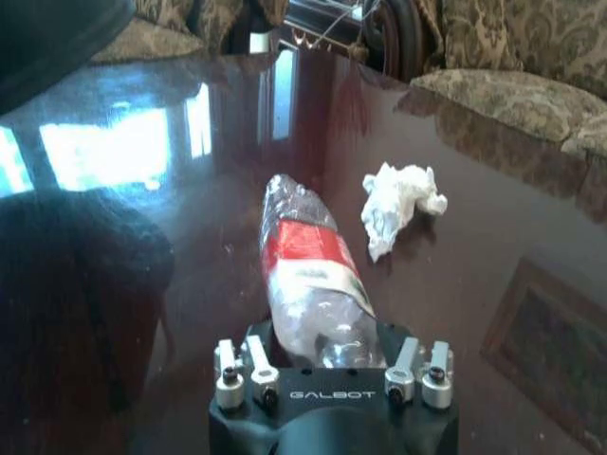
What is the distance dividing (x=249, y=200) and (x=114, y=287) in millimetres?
146

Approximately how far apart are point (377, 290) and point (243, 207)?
153 millimetres

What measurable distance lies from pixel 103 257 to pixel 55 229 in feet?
0.188

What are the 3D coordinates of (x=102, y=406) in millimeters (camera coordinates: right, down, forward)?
(-115, 73, 171)

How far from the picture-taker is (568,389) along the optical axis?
0.220 metres

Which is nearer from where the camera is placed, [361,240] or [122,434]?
[122,434]

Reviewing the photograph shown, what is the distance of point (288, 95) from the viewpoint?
0.614m

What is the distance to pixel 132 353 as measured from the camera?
0.195m

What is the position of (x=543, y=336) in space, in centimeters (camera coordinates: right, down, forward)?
(19.6, 6.5, 25.3)

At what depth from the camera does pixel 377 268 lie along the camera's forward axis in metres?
0.282

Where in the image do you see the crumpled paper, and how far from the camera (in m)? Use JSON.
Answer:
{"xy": [398, 202], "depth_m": 0.297}

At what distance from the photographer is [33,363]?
18.2 centimetres

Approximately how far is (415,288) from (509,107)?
0.918m

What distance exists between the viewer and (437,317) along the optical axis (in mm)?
251

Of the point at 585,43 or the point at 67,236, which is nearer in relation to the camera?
the point at 67,236

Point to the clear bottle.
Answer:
(313, 276)

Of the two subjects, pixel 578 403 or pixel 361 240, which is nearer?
pixel 578 403

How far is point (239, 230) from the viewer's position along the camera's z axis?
297mm

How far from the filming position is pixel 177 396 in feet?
0.589
